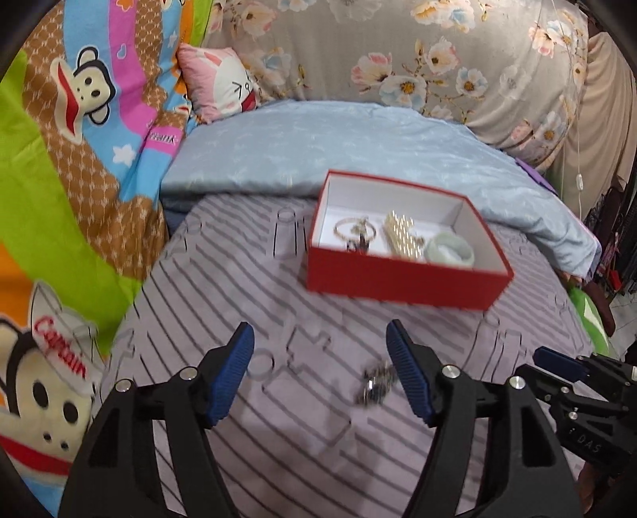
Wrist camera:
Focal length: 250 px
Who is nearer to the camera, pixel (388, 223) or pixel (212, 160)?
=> Pixel (388, 223).
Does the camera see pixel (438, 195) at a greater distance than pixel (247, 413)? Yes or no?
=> Yes.
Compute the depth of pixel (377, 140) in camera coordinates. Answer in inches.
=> Roughly 24.0 inches.
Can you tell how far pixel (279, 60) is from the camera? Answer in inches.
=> Roughly 31.6 inches.
